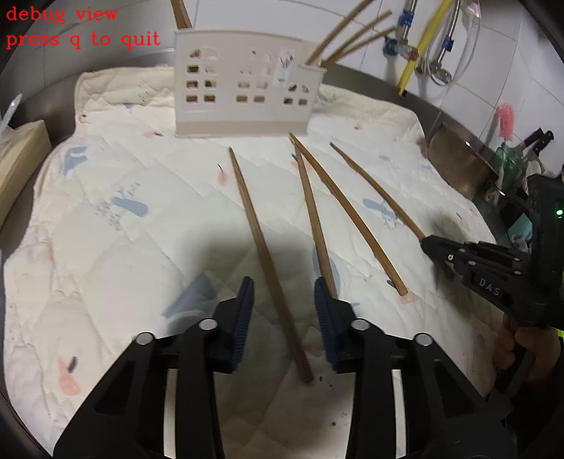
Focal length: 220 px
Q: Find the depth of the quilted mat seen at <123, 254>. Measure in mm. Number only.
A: 129
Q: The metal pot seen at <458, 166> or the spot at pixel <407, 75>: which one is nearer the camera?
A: metal pot seen at <458, 166>
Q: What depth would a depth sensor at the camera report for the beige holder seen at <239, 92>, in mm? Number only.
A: 220
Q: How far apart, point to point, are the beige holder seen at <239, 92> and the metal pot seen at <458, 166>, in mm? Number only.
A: 398
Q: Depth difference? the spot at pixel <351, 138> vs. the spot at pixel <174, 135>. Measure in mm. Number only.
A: 102
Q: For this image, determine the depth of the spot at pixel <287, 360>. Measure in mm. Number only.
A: 112
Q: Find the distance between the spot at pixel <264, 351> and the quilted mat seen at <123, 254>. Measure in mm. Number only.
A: 122
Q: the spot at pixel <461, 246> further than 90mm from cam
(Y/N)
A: Y
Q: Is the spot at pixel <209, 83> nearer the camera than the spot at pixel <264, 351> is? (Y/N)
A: N
